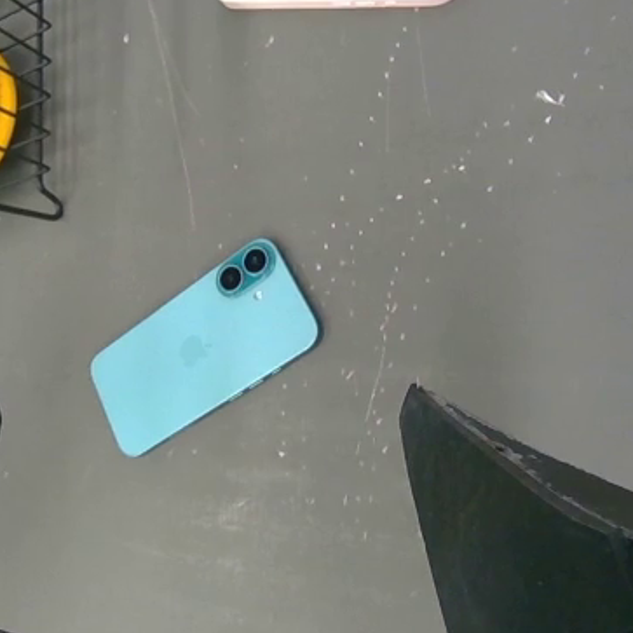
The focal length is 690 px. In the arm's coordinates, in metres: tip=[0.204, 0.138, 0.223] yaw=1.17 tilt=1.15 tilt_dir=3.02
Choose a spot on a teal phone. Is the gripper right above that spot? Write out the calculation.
Teal phone: at (241, 321)
Going straight down, the gripper lands at: (435, 428)
Offset right in the image ~ -0.102 m
Offset up in the image ~ 0.060 m
Image right, in the arm's axes = (cos(yaw), sin(yaw)) = (cos(1.17), sin(1.17)) = (0.390, 0.921)
Image up, in the arm's axes = (-sin(yaw), cos(yaw)) = (-0.921, 0.390)
Move = offset right * image right + offset up * image up = -0.102 * (0.390, 0.921) + 0.060 * (-0.921, 0.390) = (-0.095, -0.071) m
New position = tip + move = (0.204, 0.138) + (-0.095, -0.071) = (0.109, 0.067) m
Distance to move = sqrt((-0.095)**2 + (-0.071)**2) = 0.119 m
Lined up (within 0.02 m)? 0.119 >= 0.02, so no
